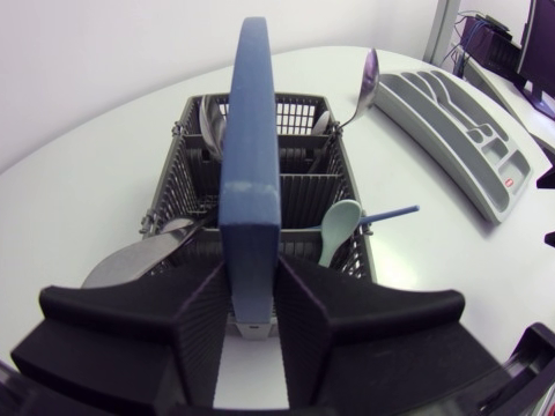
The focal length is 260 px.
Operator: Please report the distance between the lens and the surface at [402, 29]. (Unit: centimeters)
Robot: 83.1 centimeters.
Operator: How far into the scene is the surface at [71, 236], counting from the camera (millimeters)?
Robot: 273 millimeters.
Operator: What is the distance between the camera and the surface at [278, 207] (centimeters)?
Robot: 6.9 centimeters.
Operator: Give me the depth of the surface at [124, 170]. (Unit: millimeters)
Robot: 343 millimeters.
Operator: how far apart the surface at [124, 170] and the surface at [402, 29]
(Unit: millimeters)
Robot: 1152 millimeters.
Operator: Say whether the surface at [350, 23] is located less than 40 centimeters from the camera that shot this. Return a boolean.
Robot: False
